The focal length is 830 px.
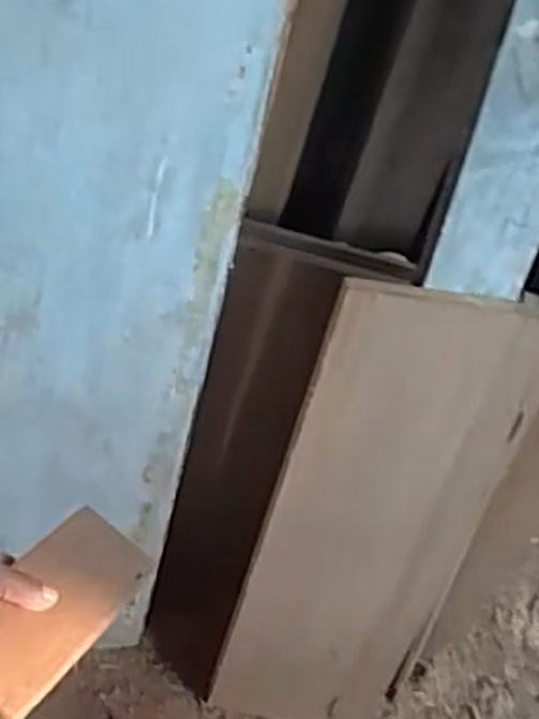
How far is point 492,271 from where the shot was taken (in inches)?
36.58

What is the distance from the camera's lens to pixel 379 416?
1033 millimetres

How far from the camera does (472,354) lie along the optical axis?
955 mm

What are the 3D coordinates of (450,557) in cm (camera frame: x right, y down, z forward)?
(22.3, 25.0, 114.5)

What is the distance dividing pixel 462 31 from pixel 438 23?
0.093 feet

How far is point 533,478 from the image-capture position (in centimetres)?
119.9

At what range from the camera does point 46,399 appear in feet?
3.188

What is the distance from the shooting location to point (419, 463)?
3.512 feet

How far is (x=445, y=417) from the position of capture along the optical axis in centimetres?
102.3

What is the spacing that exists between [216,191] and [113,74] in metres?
0.167

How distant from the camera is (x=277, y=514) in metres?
1.145

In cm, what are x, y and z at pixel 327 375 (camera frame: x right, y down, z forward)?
(6.1, 1.5, 99.4)

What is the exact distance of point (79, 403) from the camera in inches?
38.94

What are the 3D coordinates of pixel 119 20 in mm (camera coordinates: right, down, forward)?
(-136, -307, 723)

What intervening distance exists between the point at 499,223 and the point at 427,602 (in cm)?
56.2

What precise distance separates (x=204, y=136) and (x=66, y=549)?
0.414 m

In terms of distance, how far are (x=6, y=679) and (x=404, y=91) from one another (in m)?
0.780

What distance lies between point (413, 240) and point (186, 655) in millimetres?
727
